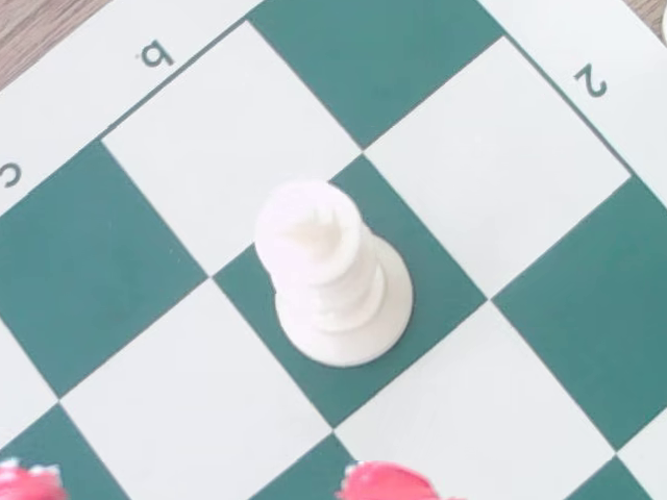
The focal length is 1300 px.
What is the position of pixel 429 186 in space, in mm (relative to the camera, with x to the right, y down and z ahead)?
(18, -12, 245)

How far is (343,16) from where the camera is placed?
0.255 meters

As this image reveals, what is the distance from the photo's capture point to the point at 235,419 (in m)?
0.238

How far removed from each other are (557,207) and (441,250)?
0.93 inches

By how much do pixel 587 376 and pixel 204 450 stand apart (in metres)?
0.072

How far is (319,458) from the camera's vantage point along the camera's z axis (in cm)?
23.5

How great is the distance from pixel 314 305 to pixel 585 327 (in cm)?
5.4

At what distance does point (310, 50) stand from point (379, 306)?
0.058 meters

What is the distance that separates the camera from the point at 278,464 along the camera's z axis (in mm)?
236

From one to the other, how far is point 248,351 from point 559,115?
0.246 ft

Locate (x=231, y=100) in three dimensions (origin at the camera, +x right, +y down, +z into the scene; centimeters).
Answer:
(-2.0, -3.0, 25.4)

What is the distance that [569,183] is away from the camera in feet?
0.794

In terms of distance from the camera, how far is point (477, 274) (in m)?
0.240

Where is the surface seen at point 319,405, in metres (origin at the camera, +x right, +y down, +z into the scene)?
(-0.002, 0.029, 0.237)

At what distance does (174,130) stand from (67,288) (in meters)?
0.038

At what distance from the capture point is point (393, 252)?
0.237 meters

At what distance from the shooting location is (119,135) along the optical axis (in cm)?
25.5

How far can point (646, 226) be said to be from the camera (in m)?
0.238
